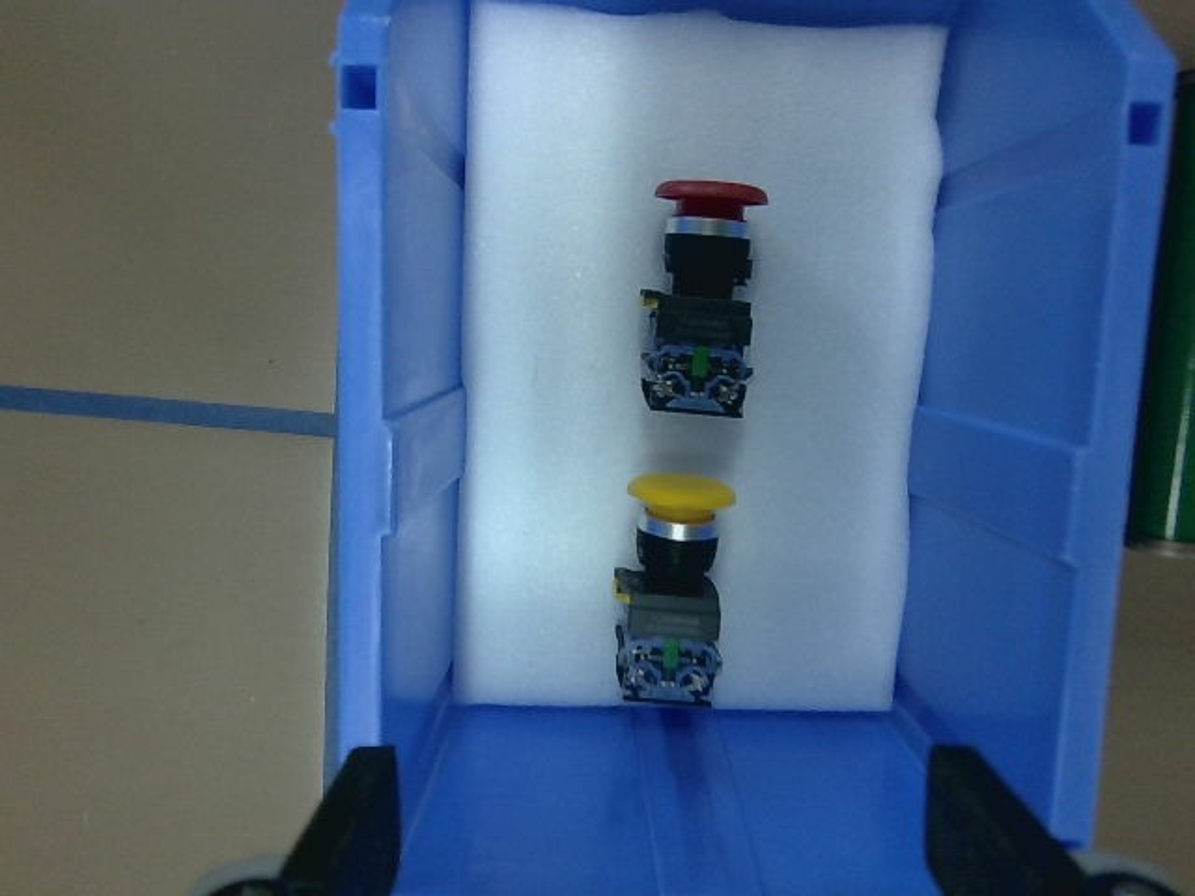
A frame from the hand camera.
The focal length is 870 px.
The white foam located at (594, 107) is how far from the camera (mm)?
The depth is 309 millimetres.
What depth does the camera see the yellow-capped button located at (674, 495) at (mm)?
294 millimetres.
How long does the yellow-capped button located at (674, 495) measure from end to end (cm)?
3.4 centimetres or so.
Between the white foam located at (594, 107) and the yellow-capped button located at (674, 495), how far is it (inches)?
About 5.6 inches.
